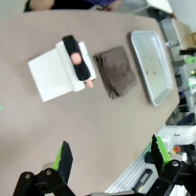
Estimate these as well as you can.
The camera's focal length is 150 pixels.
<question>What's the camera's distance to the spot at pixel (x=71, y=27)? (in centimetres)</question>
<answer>About 41.2 centimetres</answer>
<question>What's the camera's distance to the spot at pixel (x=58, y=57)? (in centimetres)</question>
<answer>About 30.4 centimetres</answer>
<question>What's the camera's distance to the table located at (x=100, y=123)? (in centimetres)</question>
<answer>About 44.8 centimetres</answer>
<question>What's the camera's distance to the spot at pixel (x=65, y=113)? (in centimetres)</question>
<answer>About 37.4 centimetres</answer>
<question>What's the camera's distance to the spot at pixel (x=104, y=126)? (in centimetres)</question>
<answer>About 45.5 centimetres</answer>
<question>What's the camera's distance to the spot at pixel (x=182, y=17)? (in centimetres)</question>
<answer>About 293.7 centimetres</answer>
